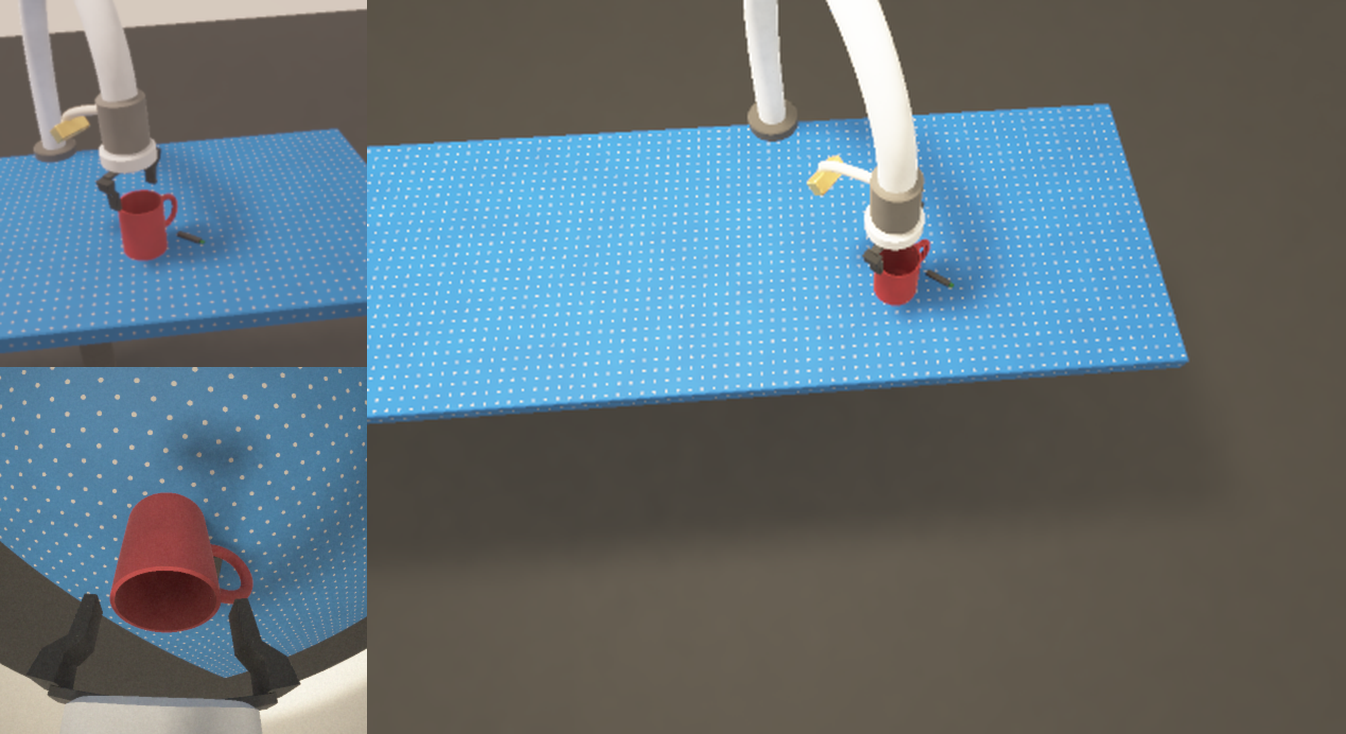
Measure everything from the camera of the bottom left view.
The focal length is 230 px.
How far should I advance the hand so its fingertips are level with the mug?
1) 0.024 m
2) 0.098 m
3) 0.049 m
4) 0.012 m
1
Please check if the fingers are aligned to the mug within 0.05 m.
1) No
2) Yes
2
